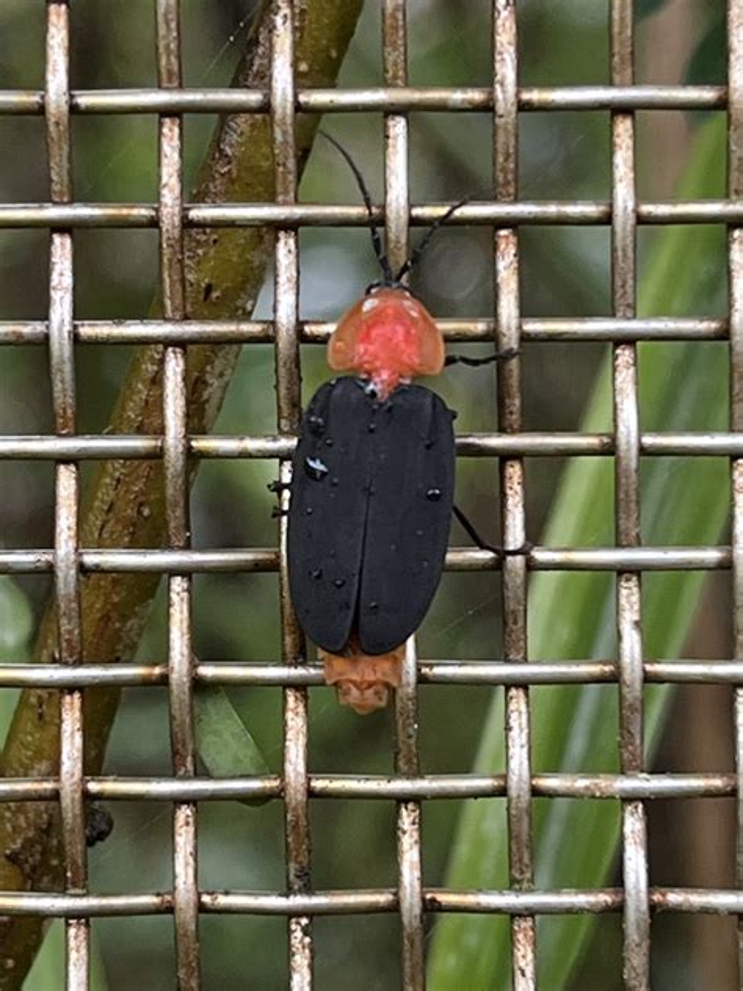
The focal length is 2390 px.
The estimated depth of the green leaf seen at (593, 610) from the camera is 13.3 cm.
